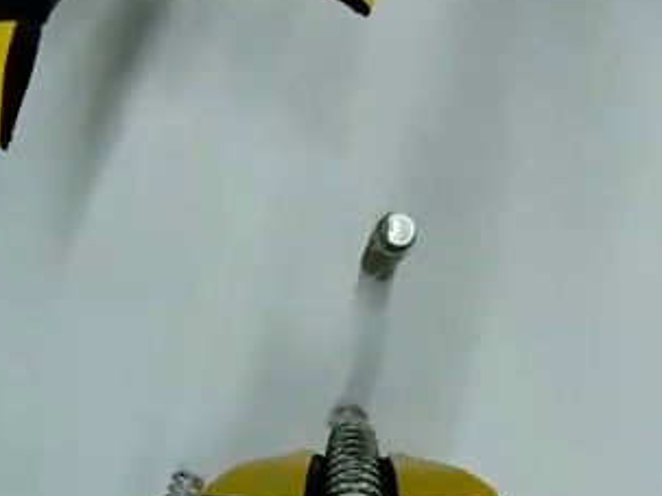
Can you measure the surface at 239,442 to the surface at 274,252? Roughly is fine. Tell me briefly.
Roughly 4 inches.
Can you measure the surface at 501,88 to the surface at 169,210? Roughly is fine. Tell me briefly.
Roughly 8 inches.
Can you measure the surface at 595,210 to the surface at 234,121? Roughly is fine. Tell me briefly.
Roughly 8 inches.
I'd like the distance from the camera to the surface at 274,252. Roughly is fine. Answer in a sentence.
The camera is 8 inches from the surface at 274,252.
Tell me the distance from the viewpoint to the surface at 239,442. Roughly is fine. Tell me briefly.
Roughly 8 inches from the viewpoint.
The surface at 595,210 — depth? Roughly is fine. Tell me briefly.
9 inches, roughly.
